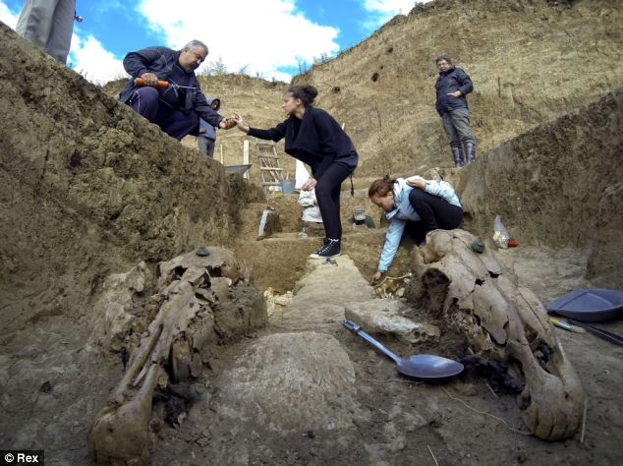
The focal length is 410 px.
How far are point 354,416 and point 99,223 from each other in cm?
188

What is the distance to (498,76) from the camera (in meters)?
10.4

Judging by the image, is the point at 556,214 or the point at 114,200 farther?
the point at 556,214

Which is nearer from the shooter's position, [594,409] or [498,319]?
[594,409]

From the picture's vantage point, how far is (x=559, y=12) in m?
10.1

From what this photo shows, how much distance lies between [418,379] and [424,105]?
11321 millimetres

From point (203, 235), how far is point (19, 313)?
2.05 meters

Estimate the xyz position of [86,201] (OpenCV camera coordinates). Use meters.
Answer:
(-1.32, -0.19, 2.44)

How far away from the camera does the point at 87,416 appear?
1566mm

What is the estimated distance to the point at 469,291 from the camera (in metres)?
2.01

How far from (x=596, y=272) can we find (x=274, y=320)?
2.23m

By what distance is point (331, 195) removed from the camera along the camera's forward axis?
411 cm

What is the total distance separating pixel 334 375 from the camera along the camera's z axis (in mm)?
1802

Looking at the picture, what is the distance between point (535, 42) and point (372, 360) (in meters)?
11.1

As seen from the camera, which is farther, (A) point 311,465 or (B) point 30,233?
(B) point 30,233

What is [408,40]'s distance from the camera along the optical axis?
12641 mm

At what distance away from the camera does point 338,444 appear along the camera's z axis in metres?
1.43

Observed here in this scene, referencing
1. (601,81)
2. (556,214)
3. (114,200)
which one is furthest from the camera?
(601,81)

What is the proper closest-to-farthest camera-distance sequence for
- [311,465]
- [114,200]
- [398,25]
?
[311,465] < [114,200] < [398,25]

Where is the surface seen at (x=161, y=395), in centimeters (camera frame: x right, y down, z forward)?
(-54, 59, 150)

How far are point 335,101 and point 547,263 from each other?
1191 centimetres

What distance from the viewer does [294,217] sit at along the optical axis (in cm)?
597

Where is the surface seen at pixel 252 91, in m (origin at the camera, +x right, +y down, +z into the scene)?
(-2.34, -5.56, 16.34)
